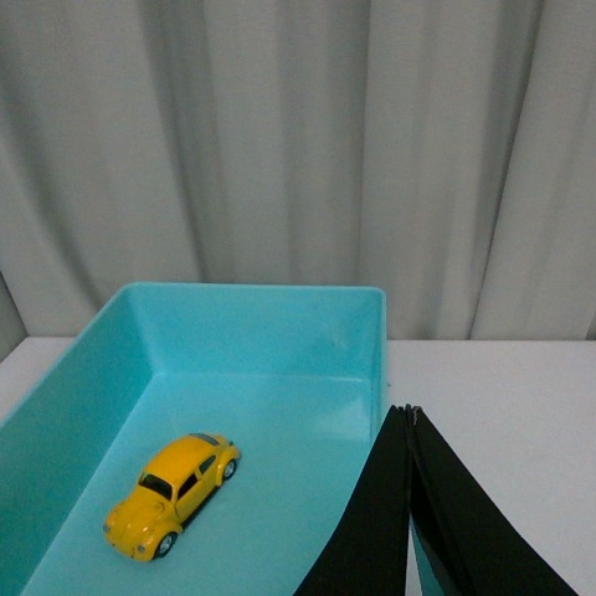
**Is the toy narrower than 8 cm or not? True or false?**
True.

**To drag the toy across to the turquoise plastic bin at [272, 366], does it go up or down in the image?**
up

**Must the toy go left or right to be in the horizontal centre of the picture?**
right

